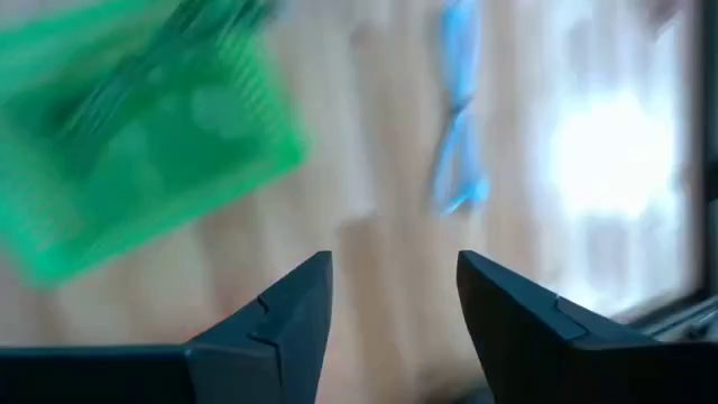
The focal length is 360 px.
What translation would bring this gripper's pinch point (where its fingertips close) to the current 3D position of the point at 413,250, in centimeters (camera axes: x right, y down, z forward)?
(3.2, 2.4, 21.6)

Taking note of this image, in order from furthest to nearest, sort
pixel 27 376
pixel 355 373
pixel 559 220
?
pixel 559 220
pixel 355 373
pixel 27 376

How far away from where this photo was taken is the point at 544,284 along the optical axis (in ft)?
1.280

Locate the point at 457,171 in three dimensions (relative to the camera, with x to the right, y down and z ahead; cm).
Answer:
(8.3, -2.9, 32.9)

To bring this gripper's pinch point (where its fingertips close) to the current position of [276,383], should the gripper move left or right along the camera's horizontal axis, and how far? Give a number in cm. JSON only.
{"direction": "left", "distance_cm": 2.5}

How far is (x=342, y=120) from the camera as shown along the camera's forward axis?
28.5cm

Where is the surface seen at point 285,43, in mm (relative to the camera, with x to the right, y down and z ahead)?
(-58, -116, 262)

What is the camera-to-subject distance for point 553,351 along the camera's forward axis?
0.199 ft

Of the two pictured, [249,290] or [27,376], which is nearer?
[27,376]

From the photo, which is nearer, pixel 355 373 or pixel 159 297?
pixel 159 297

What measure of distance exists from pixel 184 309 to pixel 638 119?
1.621ft

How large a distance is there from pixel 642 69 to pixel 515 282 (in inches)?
17.63

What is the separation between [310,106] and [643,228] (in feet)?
1.388

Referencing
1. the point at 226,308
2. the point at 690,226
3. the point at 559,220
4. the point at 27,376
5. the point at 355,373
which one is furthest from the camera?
the point at 690,226

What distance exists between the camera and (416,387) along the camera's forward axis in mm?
349

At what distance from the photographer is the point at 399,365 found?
338 millimetres

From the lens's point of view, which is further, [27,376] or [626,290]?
[626,290]

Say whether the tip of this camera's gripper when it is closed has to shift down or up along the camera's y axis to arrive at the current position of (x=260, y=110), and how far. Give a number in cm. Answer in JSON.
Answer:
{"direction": "up", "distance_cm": 8.5}

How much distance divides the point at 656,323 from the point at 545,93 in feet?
1.087

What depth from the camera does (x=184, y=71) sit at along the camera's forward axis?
23.9cm

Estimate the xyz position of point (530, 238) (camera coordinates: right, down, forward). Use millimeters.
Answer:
(169, 36, 373)

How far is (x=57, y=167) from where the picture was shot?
0.720 ft

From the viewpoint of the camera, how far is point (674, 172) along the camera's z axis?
0.440 m

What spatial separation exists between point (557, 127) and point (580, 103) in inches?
1.55

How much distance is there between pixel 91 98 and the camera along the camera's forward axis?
0.729 ft

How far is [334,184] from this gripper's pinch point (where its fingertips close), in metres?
0.188

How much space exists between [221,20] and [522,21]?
26.2 cm
